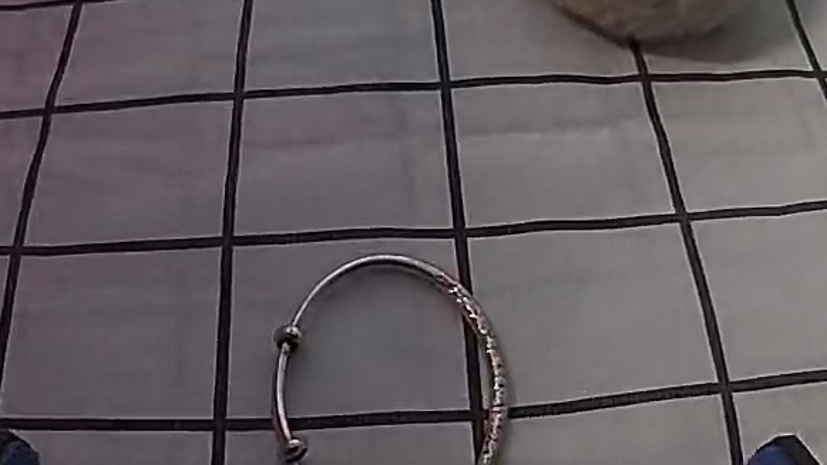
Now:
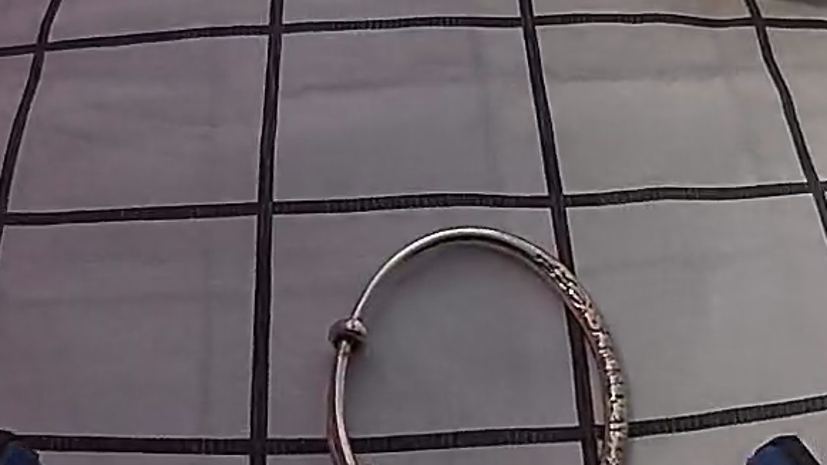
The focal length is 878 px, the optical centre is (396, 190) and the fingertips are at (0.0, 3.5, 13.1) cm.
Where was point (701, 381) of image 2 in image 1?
[572, 375]
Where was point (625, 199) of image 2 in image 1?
[518, 230]
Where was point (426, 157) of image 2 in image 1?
[355, 198]
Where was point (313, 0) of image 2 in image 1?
[270, 70]
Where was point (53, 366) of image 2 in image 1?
[59, 365]
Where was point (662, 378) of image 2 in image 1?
[540, 373]
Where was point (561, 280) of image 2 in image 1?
[459, 296]
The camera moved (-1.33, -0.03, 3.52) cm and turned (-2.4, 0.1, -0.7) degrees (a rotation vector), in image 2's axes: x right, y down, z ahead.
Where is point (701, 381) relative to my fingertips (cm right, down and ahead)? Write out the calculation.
In image 1: (572, 375)
Lens distortion: too large to triangulate
Depth ≈ 12.0 cm
Right of the camera ≈ 4.4 cm
Down from the camera ≈ 2.8 cm
Offset = (right, down, depth) - fingertips = (4.4, 2.8, 12.0) - (0.0, 3.5, 13.1) = (4.4, -0.7, -1.1) cm
Between the fingers? maybe
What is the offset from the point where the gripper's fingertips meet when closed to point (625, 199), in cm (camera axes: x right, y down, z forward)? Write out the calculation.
In image 1: (518, 230)
Lens distortion: small
Without the rotation = (518, 230) rotated by (2.4, -0.1, 0.7) degrees = (516, 195)
Shift in x = 516 - 625 = -109 px
Pixels from centre = 516 - 396 = 120 px
Depth = (focal length * move right - pixels from centre * move ahead) / shift = (878 * (-1.33) - 120 * 3.52) / (-109) = (-1167.74 - 422.4) / (-109) = -1590.14 / (-109) = 14.6 cm
Right of the camera = (x - centre x) * depth / focal length = (625 - 396) * 14.6 / 878 = 3.8 cm
Down from the camera = (y - centre y) * depth / focal length = (199 - 190) * 14.6 / 878 = 0.1 cm
Offset = (right, down, depth) - fingertips = (3.8, 0.1, 14.6) - (0.0, 3.5, 13.1) = (3.8, -3.4, 1.5) cm
Between the fingers? no
